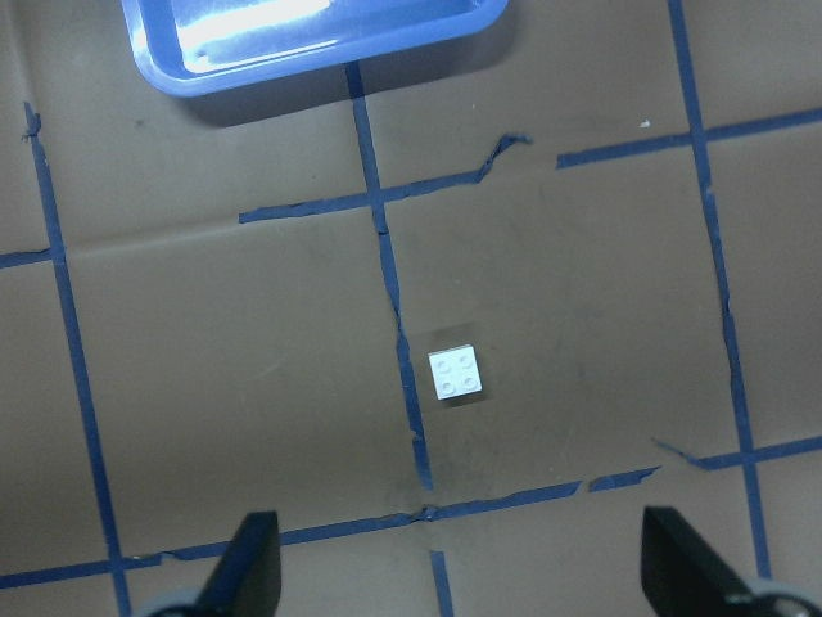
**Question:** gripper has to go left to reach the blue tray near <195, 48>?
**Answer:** yes

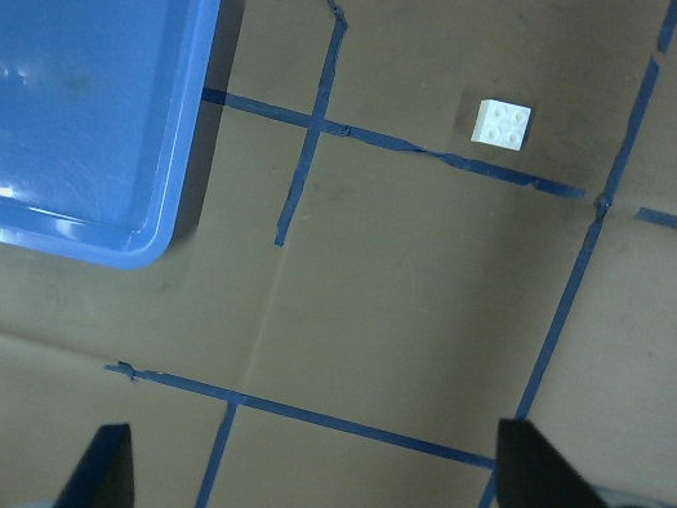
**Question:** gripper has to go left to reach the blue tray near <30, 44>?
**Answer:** yes

